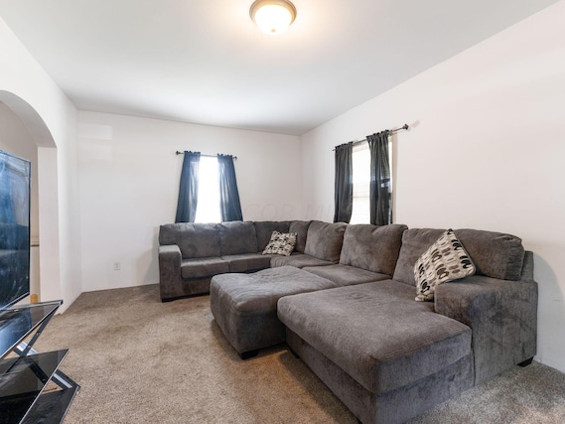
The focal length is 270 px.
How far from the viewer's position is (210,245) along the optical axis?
13.0ft

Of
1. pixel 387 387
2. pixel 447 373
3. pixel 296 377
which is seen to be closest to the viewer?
pixel 387 387

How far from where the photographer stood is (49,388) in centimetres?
173

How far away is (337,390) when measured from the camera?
150cm

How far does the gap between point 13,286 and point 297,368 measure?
1694 mm

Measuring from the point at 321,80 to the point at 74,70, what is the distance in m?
2.43

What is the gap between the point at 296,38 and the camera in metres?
2.13

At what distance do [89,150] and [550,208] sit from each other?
495 centimetres

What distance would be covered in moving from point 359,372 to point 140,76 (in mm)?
3162

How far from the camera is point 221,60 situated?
246 cm

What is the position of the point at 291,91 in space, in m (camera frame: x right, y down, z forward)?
(0.11, -1.40, 3.15)

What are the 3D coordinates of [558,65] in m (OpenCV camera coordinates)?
(1.88, -1.00, 1.79)

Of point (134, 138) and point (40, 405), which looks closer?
point (40, 405)

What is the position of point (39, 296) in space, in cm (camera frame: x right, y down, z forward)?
(-262, 91, 298)

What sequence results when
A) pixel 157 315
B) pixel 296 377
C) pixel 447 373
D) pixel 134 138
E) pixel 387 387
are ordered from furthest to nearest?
pixel 134 138, pixel 157 315, pixel 296 377, pixel 447 373, pixel 387 387

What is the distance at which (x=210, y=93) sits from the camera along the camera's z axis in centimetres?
318

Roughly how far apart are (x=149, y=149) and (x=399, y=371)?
4126mm

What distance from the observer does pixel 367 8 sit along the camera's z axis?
1.82 metres

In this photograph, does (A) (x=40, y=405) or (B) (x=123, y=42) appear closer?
(A) (x=40, y=405)

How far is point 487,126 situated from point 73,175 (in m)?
4.56

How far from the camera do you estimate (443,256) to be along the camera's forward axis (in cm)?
193

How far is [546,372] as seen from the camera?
5.84 feet
